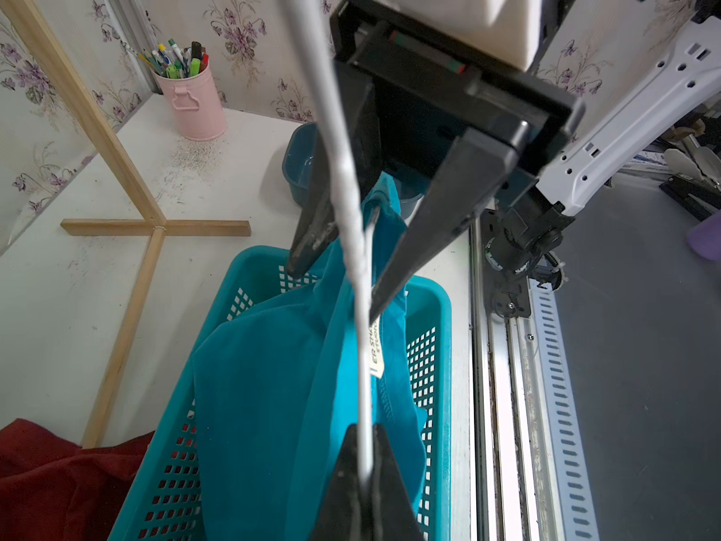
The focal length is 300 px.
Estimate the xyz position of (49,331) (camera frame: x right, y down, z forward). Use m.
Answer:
(-0.406, 0.074, 0.407)

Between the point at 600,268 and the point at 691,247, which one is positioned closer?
the point at 600,268

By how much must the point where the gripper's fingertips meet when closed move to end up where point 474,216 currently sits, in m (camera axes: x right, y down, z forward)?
(0.043, -0.069, 0.024)

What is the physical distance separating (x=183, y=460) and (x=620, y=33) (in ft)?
2.787

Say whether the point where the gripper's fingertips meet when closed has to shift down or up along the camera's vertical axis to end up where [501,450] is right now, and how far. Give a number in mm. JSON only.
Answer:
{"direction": "down", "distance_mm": 163}

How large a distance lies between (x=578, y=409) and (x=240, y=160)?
0.675 meters

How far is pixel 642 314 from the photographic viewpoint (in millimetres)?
490

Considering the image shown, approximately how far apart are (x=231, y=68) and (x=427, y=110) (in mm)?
730

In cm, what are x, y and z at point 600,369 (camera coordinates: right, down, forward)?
(35.4, 13.6, 44.0)

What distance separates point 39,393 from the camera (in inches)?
14.47

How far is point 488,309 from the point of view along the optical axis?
0.479 m

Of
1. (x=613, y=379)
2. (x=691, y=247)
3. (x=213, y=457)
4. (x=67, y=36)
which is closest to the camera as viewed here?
(x=213, y=457)

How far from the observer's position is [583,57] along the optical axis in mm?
542

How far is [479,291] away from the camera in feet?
1.611

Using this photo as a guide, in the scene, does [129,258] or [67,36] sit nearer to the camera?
[129,258]

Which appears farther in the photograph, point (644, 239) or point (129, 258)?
point (644, 239)

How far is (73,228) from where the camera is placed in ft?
1.552

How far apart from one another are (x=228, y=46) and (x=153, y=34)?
157mm

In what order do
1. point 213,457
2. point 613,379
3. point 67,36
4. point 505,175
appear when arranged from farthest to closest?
point 67,36 → point 613,379 → point 213,457 → point 505,175

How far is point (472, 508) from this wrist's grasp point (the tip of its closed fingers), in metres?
0.360

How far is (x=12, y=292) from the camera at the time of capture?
0.430m

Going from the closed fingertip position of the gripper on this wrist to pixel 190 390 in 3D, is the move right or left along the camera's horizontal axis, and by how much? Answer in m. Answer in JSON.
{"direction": "left", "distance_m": 0.163}

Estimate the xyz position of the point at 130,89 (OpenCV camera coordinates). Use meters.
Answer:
(-0.494, -0.366, 0.659)

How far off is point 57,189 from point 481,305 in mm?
757

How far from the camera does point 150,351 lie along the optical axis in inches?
15.86

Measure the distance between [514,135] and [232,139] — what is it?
63.3cm

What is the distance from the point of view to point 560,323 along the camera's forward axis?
18.57 inches
